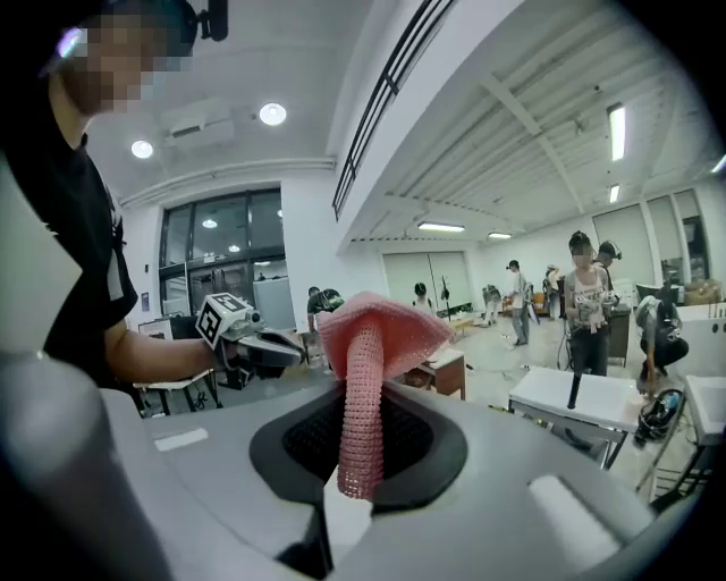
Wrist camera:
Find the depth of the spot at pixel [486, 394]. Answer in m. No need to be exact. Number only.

1.8

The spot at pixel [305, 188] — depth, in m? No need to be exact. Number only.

3.8

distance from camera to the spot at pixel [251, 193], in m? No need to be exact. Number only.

3.6

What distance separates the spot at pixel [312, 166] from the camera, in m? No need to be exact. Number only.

3.6

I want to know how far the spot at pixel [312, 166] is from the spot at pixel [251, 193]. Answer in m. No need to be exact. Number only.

1.7

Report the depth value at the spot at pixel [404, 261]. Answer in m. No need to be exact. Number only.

5.0

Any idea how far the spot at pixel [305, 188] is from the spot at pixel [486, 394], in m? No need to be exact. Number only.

5.5

